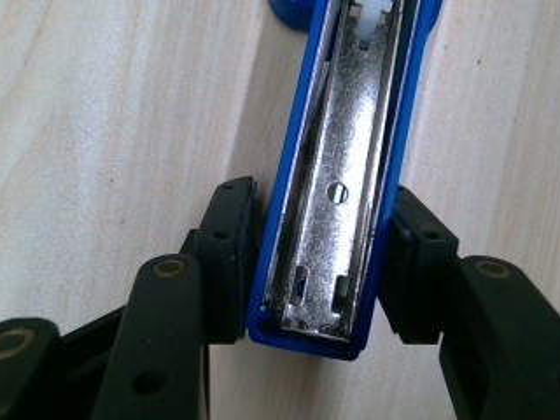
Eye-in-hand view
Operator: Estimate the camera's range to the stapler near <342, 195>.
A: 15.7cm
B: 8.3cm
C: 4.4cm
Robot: B
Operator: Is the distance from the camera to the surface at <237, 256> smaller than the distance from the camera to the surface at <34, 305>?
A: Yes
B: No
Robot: A
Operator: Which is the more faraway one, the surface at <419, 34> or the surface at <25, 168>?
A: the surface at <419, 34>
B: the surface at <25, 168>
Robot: B
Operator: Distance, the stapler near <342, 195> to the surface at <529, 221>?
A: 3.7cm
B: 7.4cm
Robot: B
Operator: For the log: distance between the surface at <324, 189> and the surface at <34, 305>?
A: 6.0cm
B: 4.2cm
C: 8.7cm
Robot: C
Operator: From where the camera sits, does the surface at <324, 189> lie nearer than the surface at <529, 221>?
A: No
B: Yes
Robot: B
